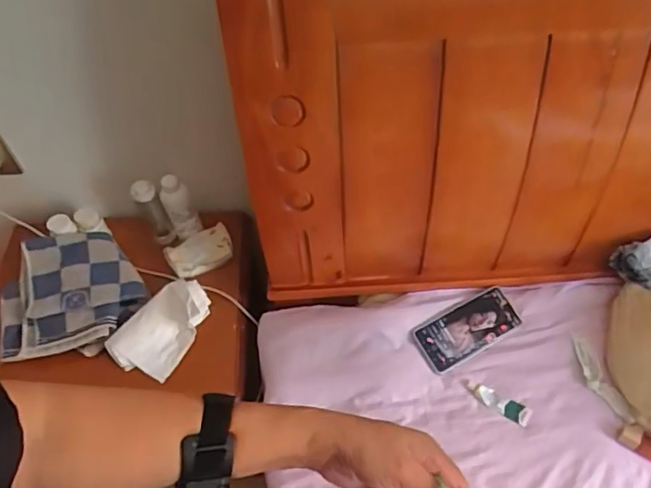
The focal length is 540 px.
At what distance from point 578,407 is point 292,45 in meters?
0.645

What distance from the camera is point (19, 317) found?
90.3 cm

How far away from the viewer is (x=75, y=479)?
1.141 ft

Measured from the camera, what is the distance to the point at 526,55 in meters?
0.636

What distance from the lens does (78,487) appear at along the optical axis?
35.2cm

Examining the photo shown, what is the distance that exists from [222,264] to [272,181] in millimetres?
289

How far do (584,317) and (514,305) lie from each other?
0.108 m

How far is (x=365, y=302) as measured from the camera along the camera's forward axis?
0.896 metres

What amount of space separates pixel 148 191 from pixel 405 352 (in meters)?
0.479

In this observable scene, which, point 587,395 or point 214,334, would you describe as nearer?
point 587,395

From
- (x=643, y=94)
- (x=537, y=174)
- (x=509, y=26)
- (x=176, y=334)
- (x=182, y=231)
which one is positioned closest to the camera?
(x=509, y=26)

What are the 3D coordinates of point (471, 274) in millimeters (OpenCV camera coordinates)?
(235, 49, 862)

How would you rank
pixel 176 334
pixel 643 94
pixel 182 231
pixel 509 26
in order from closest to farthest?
pixel 509 26 → pixel 643 94 → pixel 176 334 → pixel 182 231

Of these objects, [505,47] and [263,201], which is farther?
[263,201]

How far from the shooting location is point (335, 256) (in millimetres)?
813

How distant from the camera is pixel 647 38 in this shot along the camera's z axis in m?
0.622

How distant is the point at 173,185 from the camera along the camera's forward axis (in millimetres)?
904

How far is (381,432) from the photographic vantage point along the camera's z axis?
1.358 ft

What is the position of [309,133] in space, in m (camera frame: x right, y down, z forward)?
(-0.019, -0.131, 0.652)

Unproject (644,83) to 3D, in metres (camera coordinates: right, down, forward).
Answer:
(0.395, -0.199, 0.665)

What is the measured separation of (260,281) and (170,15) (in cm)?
52.1

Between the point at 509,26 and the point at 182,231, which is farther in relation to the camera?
the point at 182,231

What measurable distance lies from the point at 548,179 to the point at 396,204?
221 millimetres
